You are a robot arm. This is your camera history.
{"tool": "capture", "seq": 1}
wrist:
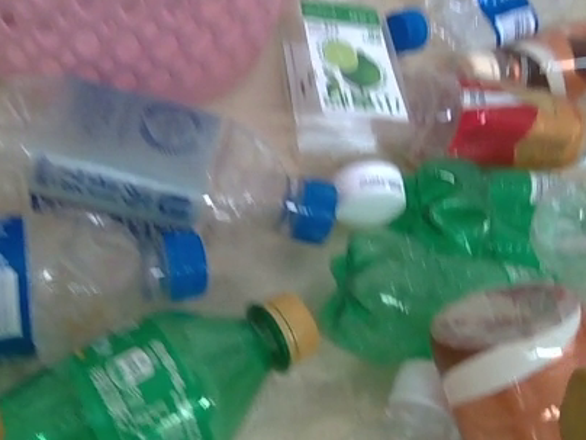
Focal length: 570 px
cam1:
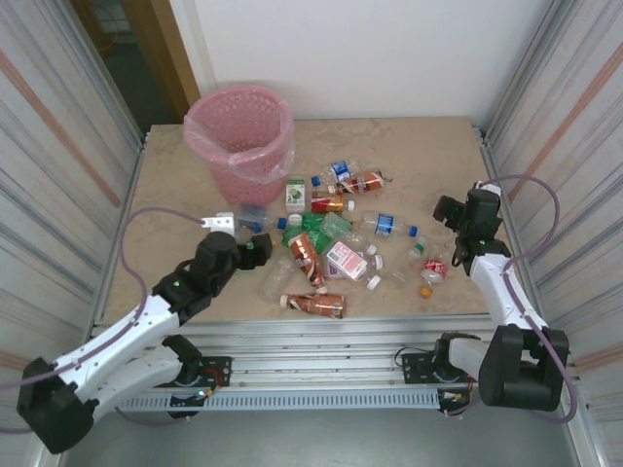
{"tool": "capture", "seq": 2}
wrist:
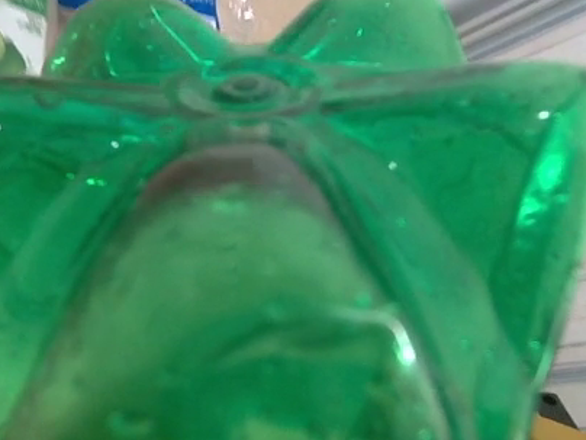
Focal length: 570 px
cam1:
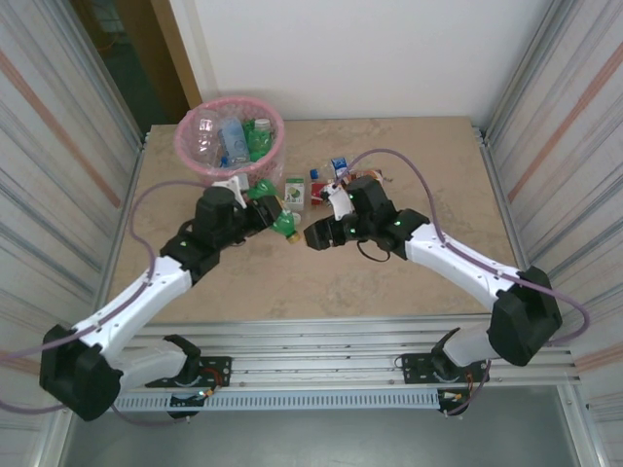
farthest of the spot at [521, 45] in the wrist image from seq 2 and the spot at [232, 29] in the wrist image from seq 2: the spot at [521, 45] in the wrist image from seq 2
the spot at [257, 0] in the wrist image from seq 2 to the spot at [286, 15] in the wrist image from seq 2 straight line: 4.4 cm
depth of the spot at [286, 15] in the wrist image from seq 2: 57.4 cm
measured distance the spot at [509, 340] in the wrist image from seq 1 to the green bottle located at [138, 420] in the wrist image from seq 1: 12.7 cm
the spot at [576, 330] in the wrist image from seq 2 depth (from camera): 70.9 cm
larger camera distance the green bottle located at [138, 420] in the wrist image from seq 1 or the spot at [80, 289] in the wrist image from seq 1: the spot at [80, 289] in the wrist image from seq 1
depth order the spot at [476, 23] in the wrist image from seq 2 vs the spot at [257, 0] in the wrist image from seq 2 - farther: the spot at [476, 23] in the wrist image from seq 2
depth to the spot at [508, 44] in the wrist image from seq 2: 80.3 cm
